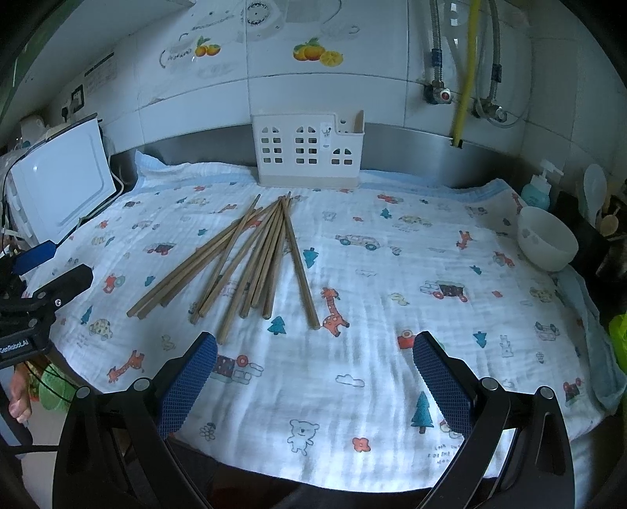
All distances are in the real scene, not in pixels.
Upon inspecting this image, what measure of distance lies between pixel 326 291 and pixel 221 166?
0.404 m

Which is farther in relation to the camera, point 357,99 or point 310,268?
point 357,99

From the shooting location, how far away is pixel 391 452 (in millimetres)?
123

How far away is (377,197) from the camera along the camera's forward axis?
397 mm

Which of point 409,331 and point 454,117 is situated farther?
point 454,117

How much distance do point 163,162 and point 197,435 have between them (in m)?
0.622

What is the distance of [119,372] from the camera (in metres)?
0.158

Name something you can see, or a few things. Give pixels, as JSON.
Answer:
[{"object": "blue soap bottle", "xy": [537, 190]}, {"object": "white bowl", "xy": [546, 239]}]

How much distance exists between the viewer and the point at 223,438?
13.0 centimetres

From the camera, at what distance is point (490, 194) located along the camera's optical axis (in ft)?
1.209

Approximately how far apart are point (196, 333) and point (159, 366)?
0.165 feet

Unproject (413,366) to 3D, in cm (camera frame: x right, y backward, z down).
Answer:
(8.3, -17.3, 8.2)

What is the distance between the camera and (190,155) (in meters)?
0.489

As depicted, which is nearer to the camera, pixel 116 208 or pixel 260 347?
pixel 260 347

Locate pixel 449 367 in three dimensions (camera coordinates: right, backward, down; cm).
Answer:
(5.0, -7.3, 3.7)

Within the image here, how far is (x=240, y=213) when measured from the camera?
359 millimetres

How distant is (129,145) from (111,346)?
0.617 metres

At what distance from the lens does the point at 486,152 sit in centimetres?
39.1
